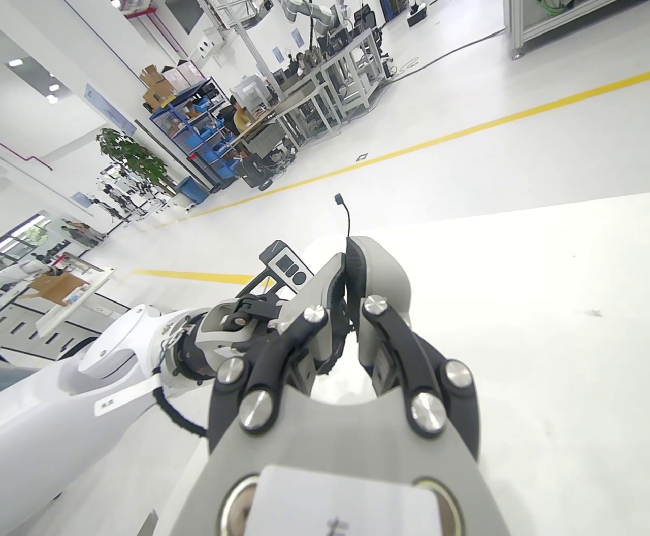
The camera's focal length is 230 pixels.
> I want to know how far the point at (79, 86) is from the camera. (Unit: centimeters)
about 378.9 centimeters
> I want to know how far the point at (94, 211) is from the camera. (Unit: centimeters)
about 524.0 centimeters
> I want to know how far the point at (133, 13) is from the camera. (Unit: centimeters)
about 433.8 centimeters
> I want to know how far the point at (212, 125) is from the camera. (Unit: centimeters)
about 427.1 centimeters
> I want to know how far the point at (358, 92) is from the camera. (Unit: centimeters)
about 334.5 centimeters
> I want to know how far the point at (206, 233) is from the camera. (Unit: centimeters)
about 347.7 centimeters
